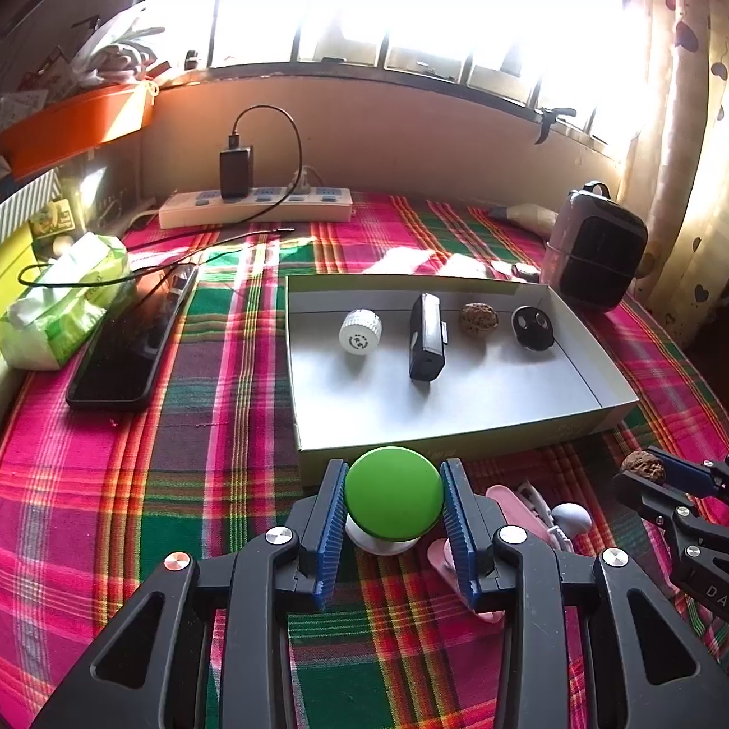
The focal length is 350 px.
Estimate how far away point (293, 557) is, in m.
0.075
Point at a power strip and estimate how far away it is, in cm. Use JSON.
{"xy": [324, 203], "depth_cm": 37.6}
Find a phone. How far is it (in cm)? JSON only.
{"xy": [118, 365], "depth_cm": 18.2}
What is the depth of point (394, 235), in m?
0.394
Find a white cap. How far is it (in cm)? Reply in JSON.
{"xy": [361, 330], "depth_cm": 22.2}
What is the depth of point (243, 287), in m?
0.273
